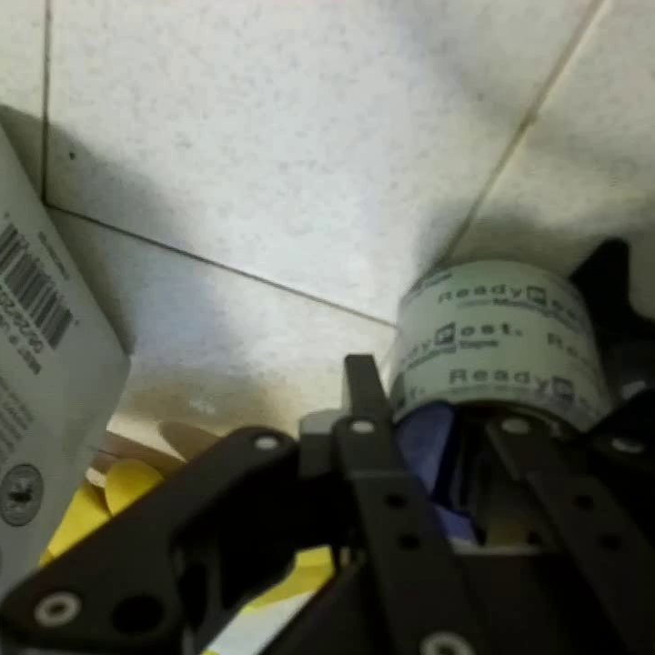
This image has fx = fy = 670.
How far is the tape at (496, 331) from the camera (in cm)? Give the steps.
Real size ≈ 4.7 cm
Opposite edges: (395, 336), (597, 348)
Size in the image = √((597 − 395)² + (348 − 336)²) = 202 px
Depth = focal length × real size ÷ size in the image = 670 × 4.7 ÷ 202 = 15.6 cm
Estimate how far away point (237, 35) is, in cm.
14.6
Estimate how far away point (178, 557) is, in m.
0.093
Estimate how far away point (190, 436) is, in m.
0.244
